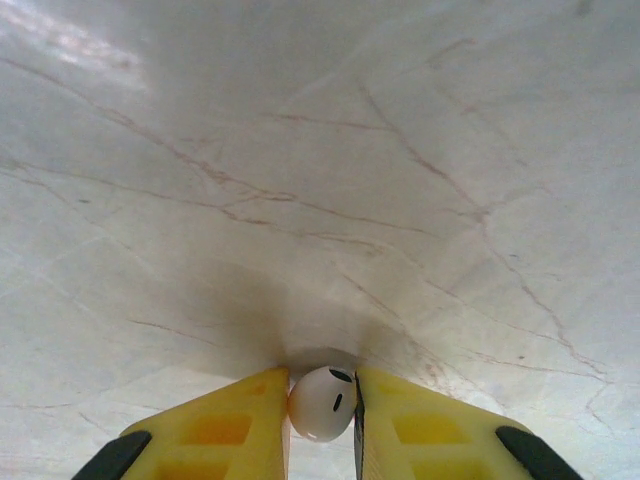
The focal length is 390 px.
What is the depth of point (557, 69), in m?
0.045
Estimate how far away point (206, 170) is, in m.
0.053
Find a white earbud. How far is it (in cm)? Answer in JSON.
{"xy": [322, 403], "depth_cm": 8.3}
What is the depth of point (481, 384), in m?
0.100
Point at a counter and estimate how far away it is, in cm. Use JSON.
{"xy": [301, 150], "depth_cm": 5.1}
